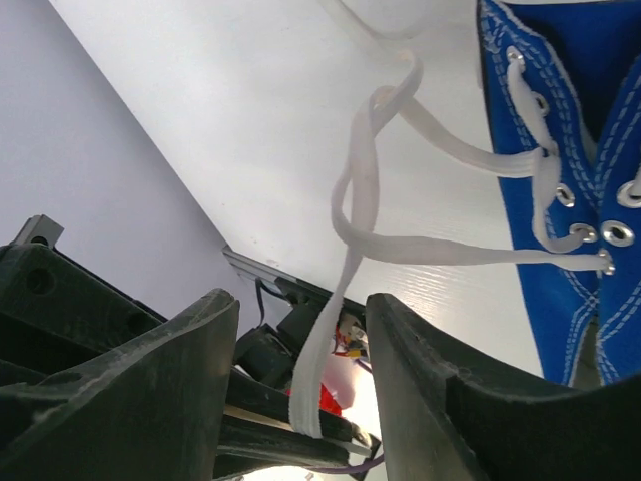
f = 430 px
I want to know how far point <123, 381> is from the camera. roughly 6.9 cm
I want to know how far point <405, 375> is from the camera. roughly 8.7 cm
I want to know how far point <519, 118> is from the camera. roughly 16.1 cm
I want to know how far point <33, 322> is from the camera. roughly 12.2 cm
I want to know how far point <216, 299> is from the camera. roughly 12.7 cm
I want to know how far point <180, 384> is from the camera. roughly 8.0 cm
